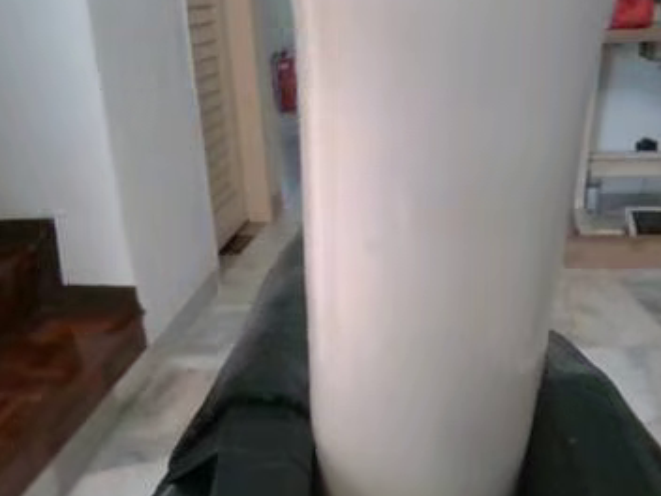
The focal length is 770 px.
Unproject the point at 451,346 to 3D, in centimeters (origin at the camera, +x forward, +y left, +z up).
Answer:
(5.9, -0.9, -0.8)

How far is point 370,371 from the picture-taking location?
61 millimetres

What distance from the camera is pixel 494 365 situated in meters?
0.060

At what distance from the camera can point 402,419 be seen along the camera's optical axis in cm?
6.2

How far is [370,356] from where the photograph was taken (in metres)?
0.061

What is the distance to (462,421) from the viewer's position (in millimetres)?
62

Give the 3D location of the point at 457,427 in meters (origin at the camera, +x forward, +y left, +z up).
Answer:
(0.062, -0.010, -0.015)

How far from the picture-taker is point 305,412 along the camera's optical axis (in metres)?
0.071

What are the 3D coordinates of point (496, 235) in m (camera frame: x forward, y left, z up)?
(0.058, -0.013, 0.001)

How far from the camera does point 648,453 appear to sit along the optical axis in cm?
6.2

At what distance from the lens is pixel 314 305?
0.206ft

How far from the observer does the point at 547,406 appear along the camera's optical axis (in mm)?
68
